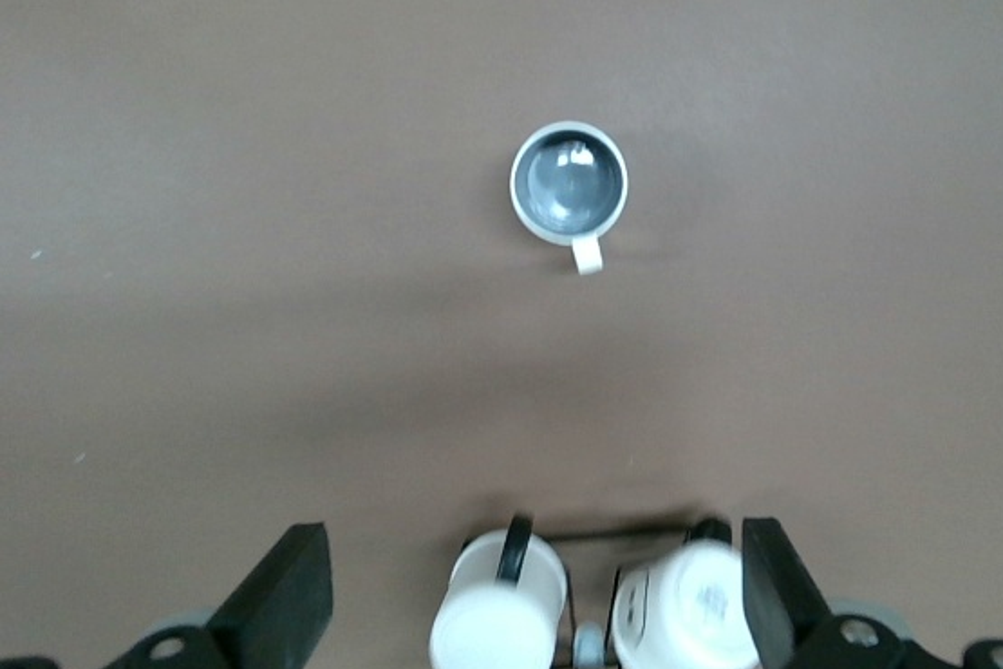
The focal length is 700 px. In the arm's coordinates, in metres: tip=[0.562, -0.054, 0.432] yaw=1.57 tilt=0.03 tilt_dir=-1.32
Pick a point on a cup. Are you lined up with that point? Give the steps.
Cup: at (496, 626)
Going straight down, the gripper lands at: (581, 284)
Gap right in the image: about -0.059 m
Gap up in the image: about -0.220 m
Image right, in the arm's axes = (cos(yaw), sin(yaw)) = (cos(1.57), sin(1.57)) = (0.001, 1.000)
Image up, in the arm's axes = (-sin(yaw), cos(yaw)) = (-1.000, 0.001)
Move = gap right * image right + gap up * image up = -0.059 * (0.001, 1.000) + (-0.220) * (-1.000, 0.001) = (0.220, -0.059) m
Target = tip + move = (0.562, -0.054) + (0.220, -0.059) = (0.782, -0.113) m
Length of the move = sqrt(0.220^2 + (-0.059)^2) = 0.228 m
Lined up (within 0.02 m)? 0.228 >= 0.02, so no
